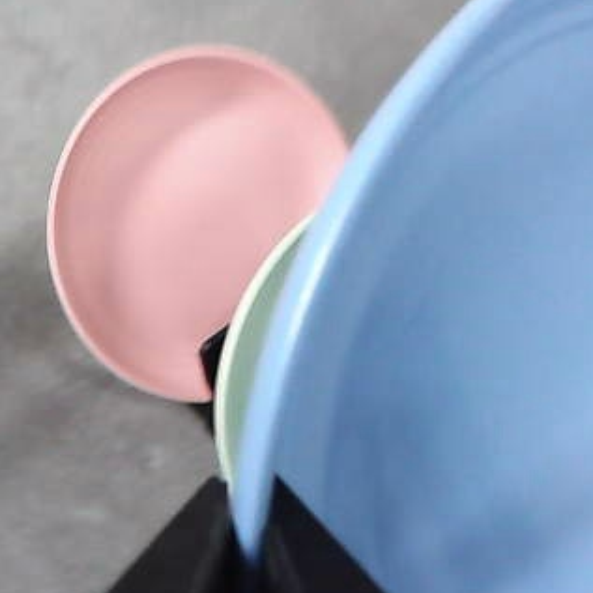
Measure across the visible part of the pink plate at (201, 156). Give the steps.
Real size ≈ 18.9 cm
Opposite edges: (92, 349), (261, 56)
Size in the image = sqrt((261 - 92)^2 + (349 - 56)^2) = 338 px
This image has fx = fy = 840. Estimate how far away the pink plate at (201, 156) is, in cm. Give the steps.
Distance from the camera = focal length * real size / size in the image = 840 * 18.9 / 338 = 47.0 cm
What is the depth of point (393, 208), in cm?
12.4
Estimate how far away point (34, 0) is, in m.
0.803
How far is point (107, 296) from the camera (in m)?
0.485
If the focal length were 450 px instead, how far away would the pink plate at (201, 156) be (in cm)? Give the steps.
Distance from the camera = focal length * real size / size in the image = 450 * 18.9 / 338 = 25.2 cm
